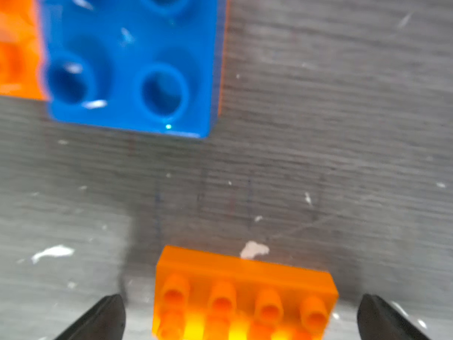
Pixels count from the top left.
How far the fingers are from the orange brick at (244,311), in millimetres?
11
